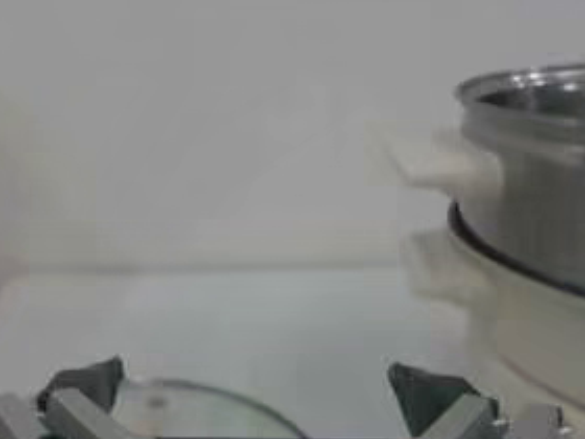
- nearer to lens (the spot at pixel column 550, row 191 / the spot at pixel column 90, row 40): spot at pixel column 550, row 191
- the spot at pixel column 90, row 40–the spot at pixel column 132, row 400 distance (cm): 36.6
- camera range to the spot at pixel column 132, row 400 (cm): 52.0
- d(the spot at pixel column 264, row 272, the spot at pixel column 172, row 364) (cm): 19.2
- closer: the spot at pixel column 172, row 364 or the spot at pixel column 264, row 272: spot at pixel column 172, row 364
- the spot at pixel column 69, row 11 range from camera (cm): 67.1
